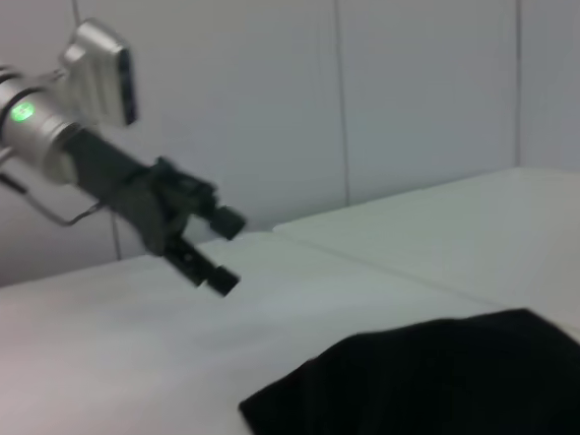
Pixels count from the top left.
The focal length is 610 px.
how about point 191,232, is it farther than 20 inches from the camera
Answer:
Yes
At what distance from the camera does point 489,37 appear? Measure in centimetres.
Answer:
Approximately 114.5 centimetres
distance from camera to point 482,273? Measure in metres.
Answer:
Approximately 0.670 metres
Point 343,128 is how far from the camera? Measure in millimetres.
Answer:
Approximately 1036 millimetres
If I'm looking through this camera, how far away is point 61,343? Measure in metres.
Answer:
Approximately 0.585 metres
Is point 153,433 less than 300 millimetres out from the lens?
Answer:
No
